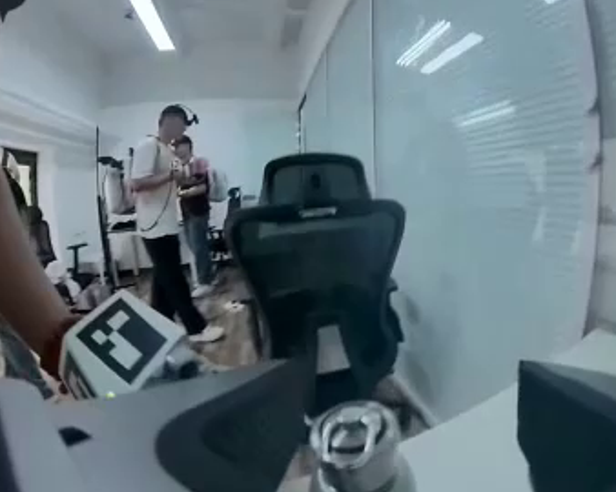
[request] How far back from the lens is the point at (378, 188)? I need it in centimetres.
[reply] The depth is 128.3 cm.
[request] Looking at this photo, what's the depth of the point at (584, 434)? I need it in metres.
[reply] Its depth is about 0.035 m.
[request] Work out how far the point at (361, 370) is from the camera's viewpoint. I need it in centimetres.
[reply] 84.8 cm, roughly.
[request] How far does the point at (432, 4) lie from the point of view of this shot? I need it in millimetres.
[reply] Around 661 mm.
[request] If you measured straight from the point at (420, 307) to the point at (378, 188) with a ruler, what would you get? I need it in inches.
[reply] 23.7 in
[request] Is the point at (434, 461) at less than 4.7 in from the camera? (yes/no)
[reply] No.
